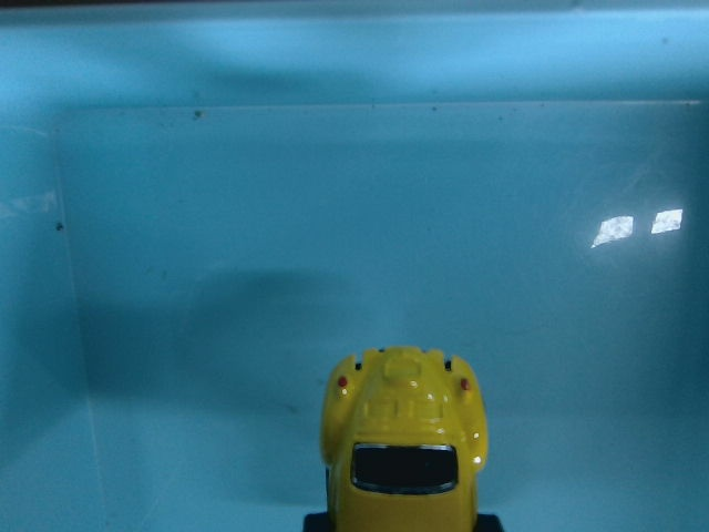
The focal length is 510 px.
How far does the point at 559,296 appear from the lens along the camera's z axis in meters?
0.209

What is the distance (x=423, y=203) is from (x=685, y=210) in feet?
0.332

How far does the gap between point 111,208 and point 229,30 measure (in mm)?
112

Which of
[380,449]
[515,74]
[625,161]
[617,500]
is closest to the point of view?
[380,449]

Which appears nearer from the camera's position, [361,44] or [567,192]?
[361,44]

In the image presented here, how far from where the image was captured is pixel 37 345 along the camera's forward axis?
20.1cm

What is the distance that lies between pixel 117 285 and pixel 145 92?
83mm

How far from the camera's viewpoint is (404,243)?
20.7 centimetres

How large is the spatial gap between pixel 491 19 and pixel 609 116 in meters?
0.090

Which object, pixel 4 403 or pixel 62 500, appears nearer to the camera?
pixel 4 403

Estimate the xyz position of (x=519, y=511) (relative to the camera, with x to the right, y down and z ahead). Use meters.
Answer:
(0.073, 0.111, 0.230)

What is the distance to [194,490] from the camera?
23.7 cm

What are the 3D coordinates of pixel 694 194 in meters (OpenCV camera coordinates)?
(0.130, -0.027, 0.197)

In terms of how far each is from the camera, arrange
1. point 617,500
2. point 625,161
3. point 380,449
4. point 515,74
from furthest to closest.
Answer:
point 617,500
point 625,161
point 515,74
point 380,449

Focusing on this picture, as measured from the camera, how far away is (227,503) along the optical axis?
0.779ft

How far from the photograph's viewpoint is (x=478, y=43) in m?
0.143

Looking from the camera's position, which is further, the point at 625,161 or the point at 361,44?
the point at 625,161

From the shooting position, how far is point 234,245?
211 millimetres

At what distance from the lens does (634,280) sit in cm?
20.6

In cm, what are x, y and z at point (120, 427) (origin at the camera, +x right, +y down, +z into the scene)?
(-10.7, 7.4, 23.2)

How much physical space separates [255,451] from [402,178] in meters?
0.137

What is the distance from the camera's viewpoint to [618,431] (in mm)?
219

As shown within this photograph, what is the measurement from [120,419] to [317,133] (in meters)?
0.155
